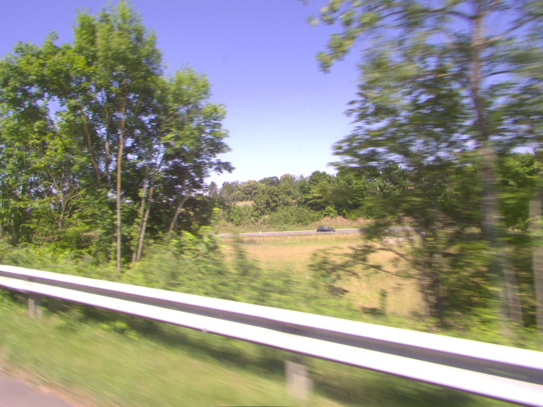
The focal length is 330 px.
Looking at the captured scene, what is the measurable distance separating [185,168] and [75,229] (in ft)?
22.5

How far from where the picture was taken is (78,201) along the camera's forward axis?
2027cm

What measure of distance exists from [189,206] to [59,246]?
7320 mm

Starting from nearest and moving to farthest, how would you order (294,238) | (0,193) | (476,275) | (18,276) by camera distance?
1. (18,276)
2. (476,275)
3. (0,193)
4. (294,238)

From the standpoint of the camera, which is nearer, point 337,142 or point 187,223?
point 337,142

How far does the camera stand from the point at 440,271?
28.1 ft

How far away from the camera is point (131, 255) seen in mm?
13438

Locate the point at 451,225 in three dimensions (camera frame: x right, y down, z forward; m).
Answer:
(5.00, 0.59, 9.57)

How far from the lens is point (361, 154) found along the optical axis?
9.08 metres

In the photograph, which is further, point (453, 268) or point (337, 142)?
point (337, 142)

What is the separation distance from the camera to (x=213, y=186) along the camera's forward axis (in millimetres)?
15765

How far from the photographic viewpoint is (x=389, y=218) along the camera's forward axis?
10833 millimetres

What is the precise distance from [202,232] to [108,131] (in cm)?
599

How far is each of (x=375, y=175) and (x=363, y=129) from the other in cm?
154

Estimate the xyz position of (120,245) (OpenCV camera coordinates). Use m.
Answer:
(-5.60, 1.48, 12.01)

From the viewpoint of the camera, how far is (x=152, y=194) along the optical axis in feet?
44.0

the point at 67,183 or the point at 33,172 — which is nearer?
the point at 33,172

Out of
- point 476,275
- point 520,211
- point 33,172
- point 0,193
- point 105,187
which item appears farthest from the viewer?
point 0,193

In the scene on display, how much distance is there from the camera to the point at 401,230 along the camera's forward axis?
9117 millimetres

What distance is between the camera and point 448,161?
9180 millimetres

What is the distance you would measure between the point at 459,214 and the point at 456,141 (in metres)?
2.23

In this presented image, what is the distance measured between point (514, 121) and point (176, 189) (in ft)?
38.9

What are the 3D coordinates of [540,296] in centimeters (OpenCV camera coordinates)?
(1724, 580, 2227)
